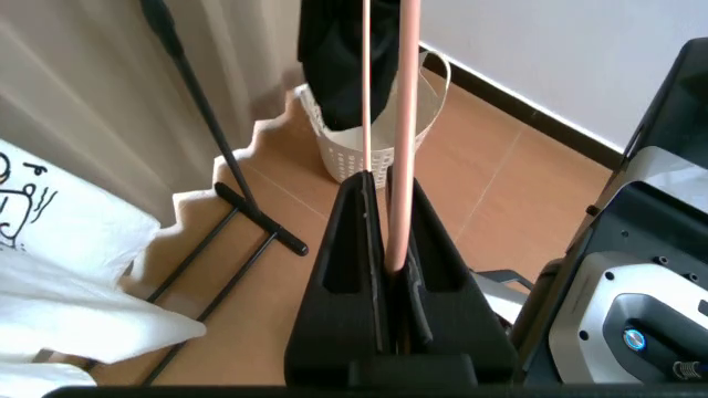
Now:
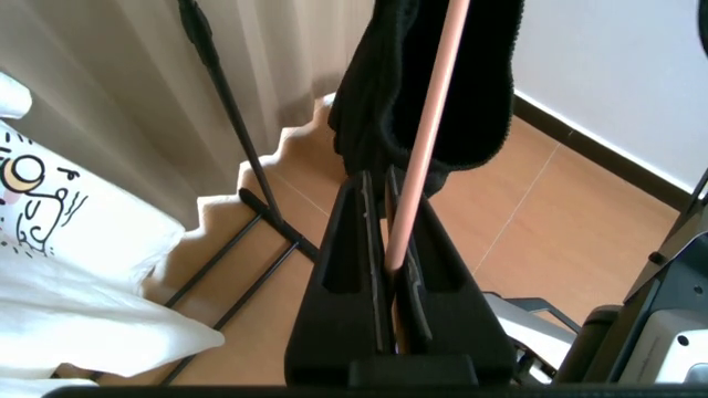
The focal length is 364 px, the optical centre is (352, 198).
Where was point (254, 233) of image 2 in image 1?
[232, 226]
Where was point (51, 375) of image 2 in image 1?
[33, 359]
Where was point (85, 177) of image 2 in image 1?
[53, 172]
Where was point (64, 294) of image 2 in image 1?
[39, 284]
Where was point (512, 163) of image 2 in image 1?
[481, 145]
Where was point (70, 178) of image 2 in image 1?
[37, 173]
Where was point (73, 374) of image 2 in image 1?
[58, 359]
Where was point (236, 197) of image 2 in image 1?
[212, 191]
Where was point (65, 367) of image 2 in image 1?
[48, 353]
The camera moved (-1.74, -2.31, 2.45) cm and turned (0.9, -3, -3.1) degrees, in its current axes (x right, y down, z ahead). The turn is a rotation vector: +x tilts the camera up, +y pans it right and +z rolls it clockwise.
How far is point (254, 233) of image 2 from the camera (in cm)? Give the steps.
Same point in image 1: (232, 226)
Lens distortion: small
With the camera's turn undone = (232, 226) rotated by (-0.9, 3, 3.1) degrees = (251, 225)
Disparity in y = 225 - 233 = -8 px, too small to triangulate
Depth by eye ≈ 122.8 cm
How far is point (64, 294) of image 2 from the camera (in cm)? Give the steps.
Same point in image 1: (39, 284)
Lens distortion: small
With the camera's turn undone = (39, 284) rotated by (-0.9, 3, 3.1) degrees = (66, 270)
Disparity in y = 270 - 294 = -24 px
Pixels from centre = 270 - 198 = 72 px
Depth = (focal length × move down - pixels from centre × move ahead) / disparity = (364 × (-2.31) - 72 × 2.45) / (-24) = (-840.84 - 176.4) / (-24) = -1017.24 / (-24) = 42.4 cm
